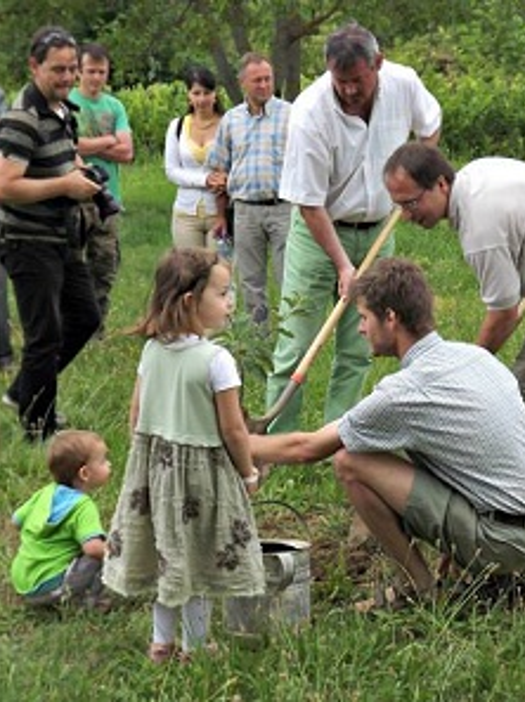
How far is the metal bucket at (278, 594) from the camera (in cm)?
418.4
